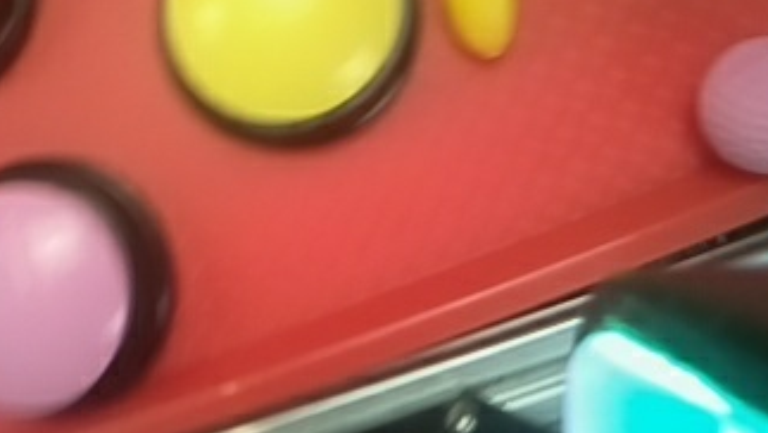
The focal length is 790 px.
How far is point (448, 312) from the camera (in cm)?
24.8
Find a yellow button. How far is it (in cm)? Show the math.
Position in the image: (291, 3)
Edge pixels: (165, 9), (412, 9)
Size in the image = 412 - 165 = 247 px
Real size: about 7.6 cm
Depth = focal length * real size / size in the image = 790 * 7.6 / 247 = 24.3 cm
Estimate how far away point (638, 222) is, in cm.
24.6
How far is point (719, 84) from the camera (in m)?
0.231
